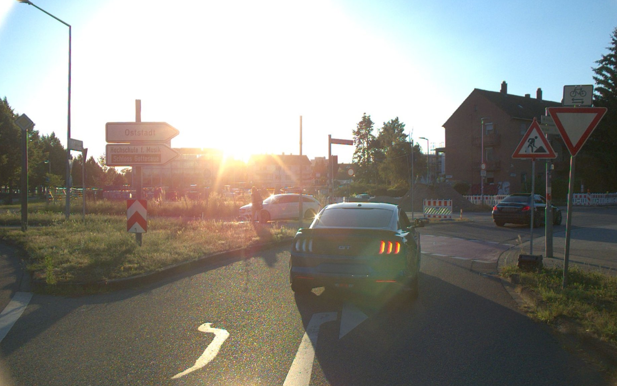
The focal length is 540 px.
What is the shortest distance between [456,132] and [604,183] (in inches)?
690

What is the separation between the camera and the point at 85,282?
29.2 ft

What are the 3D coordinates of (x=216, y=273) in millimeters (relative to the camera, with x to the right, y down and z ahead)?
(-1846, 1541, 10828)

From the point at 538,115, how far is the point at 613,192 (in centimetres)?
1314

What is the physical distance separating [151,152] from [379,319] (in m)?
7.75

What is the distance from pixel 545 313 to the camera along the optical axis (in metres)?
6.74

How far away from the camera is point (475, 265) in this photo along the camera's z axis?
1227 centimetres

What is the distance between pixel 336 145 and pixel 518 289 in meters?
13.1

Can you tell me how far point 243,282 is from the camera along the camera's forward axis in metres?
9.83

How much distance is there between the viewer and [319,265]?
7163mm

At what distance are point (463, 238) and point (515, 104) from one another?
2068 inches

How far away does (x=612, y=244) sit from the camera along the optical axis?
1668cm

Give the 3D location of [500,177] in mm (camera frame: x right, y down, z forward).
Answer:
(22171, -1687, 62057)

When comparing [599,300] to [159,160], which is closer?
[599,300]

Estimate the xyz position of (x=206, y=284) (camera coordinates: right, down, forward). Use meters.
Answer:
(-1.79, 1.54, 9.54)

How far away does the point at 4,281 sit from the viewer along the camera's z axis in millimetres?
10069

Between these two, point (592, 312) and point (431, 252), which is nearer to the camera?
point (592, 312)

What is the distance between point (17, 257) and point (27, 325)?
8415 mm

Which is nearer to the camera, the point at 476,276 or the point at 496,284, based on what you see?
the point at 496,284

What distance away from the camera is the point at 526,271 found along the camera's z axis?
1031cm

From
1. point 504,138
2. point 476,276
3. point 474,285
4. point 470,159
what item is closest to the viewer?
point 474,285

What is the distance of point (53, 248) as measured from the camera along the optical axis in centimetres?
1429

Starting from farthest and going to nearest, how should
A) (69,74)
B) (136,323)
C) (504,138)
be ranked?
(504,138) > (69,74) > (136,323)
